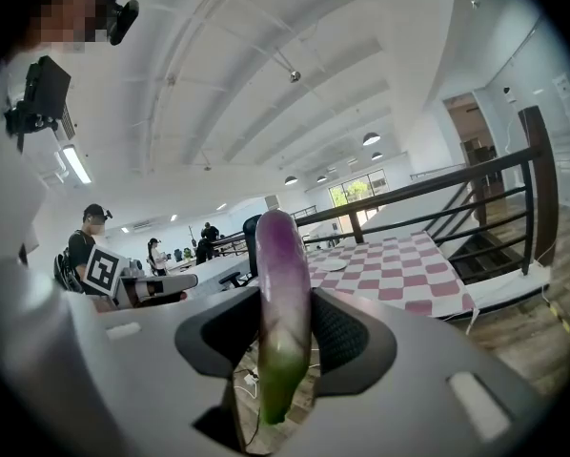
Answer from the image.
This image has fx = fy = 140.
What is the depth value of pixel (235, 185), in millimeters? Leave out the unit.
5217
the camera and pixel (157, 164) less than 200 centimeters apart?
No
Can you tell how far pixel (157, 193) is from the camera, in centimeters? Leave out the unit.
363.9
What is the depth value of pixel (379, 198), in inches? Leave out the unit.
34.5
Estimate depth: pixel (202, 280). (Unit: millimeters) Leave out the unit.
1337
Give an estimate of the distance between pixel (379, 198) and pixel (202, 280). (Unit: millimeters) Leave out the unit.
1728
